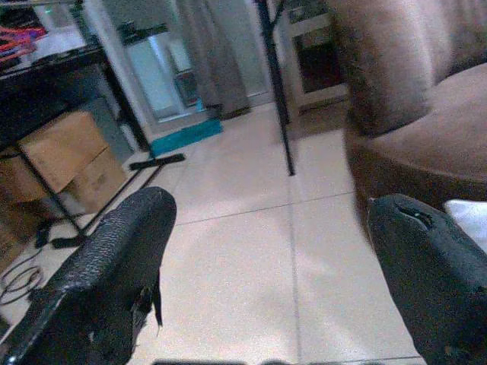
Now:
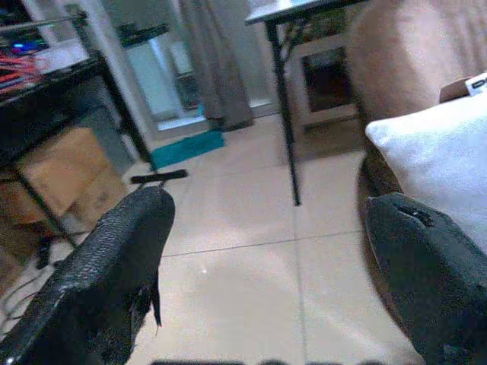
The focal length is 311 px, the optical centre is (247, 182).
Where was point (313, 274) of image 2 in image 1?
[306, 232]
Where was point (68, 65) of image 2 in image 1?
[65, 50]
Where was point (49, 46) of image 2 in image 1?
[46, 31]
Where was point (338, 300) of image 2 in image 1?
[330, 254]
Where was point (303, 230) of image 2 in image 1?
[297, 196]
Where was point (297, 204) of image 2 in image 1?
[291, 174]
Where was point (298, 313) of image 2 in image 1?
[291, 267]
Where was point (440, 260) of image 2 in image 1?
on the gripper
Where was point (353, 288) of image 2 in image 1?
[346, 242]
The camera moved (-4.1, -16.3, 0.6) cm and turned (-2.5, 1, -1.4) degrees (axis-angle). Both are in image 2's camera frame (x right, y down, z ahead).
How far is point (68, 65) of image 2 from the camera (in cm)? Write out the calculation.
Same point in image 1: (65, 50)
Lens distortion: small
Corrected for the turn = (65, 50) rotated by (2.5, -1, 1.4) degrees = (57, 28)
Shift in y = 28 - 65 = -37 px
Pixels from centre = 28 - 182 = -154 px
Depth = (focal length * move down - pixels from centre * move ahead) / shift = (311 * (-16.3) - (-154) * 0.6) / (-37) = (-5069.3 - (-92.4)) / (-37) = -4976.9 / (-37) = 134.5 cm
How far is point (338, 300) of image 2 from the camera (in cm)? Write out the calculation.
Same point in image 1: (330, 254)
Lens distortion: small
Corrected for the turn = (330, 254) rotated by (2.5, -1, 1.4) degrees = (322, 241)
Shift in y = 241 - 300 = -59 px
Pixels from centre = 241 - 182 = 59 px
Depth = (focal length * move down - pixels from centre * move ahead) / shift = (311 * (-16.3) - 59 * 0.6) / (-59) = (-5069.3 - 35.4) / (-59) = -5104.7 / (-59) = 86.5 cm
